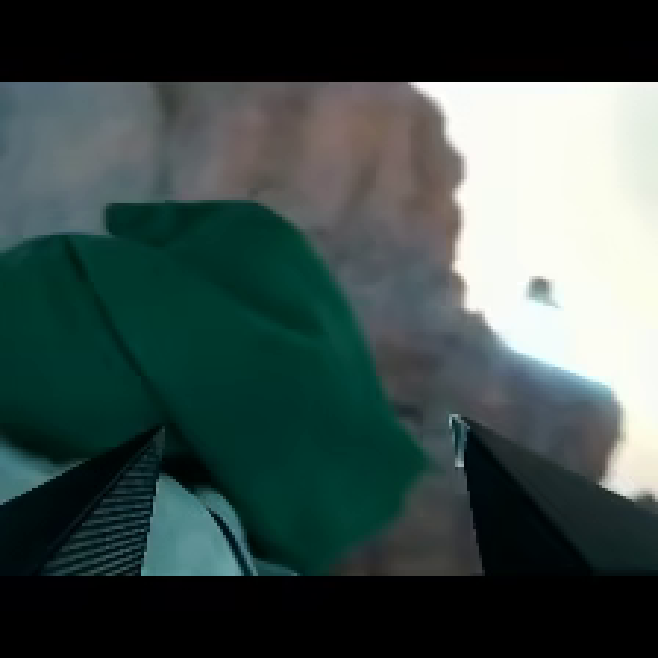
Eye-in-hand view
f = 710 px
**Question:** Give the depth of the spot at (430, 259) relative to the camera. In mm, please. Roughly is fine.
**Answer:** about 378 mm

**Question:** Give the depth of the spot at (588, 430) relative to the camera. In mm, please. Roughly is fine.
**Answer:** about 368 mm

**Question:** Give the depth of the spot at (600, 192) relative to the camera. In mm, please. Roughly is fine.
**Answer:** about 375 mm

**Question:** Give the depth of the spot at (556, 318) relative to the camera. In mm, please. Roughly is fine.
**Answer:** about 372 mm

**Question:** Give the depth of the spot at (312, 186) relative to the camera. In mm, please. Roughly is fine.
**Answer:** about 382 mm

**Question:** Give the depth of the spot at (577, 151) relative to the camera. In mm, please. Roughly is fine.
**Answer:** about 376 mm

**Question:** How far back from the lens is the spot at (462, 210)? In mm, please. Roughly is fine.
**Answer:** about 378 mm

